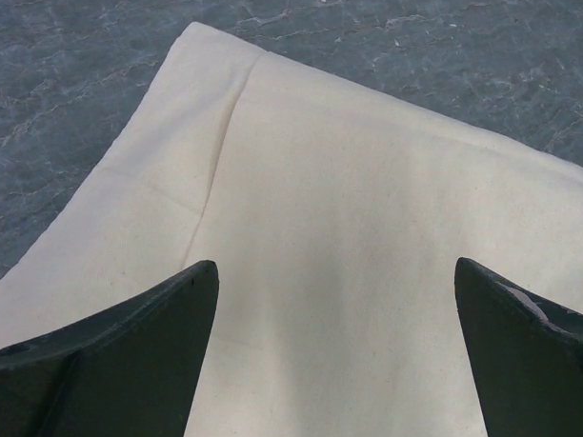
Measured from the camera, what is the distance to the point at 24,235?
32.6 centimetres

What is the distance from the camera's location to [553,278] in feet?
0.718

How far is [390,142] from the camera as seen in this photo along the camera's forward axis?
0.237 meters

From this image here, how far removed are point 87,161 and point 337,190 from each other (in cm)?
21.4

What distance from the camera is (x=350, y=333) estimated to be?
227 millimetres

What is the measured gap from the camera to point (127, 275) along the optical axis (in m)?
0.232

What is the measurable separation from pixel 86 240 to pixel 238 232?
82 mm

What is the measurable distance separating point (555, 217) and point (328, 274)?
13.7 cm

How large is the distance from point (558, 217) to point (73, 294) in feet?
0.890

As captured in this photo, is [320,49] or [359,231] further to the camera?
[320,49]

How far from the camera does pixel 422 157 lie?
0.234m

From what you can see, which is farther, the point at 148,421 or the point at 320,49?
the point at 320,49

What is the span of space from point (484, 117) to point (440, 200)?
16.2cm

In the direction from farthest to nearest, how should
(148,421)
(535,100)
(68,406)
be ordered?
(535,100), (148,421), (68,406)

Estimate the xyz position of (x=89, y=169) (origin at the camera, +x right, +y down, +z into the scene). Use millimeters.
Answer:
(-155, -38, 338)

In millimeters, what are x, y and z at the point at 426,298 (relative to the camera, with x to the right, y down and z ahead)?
(76, 45, 225)

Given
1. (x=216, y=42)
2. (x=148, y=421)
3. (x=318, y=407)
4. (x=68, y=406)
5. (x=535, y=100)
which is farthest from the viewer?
(x=535, y=100)

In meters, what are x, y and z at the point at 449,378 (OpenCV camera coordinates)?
(0.089, 0.090, 0.222)

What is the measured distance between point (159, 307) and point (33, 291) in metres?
0.164

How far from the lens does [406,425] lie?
0.723 feet

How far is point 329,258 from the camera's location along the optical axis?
0.761ft

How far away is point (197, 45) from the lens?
0.291m

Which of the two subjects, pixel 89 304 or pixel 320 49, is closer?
pixel 89 304
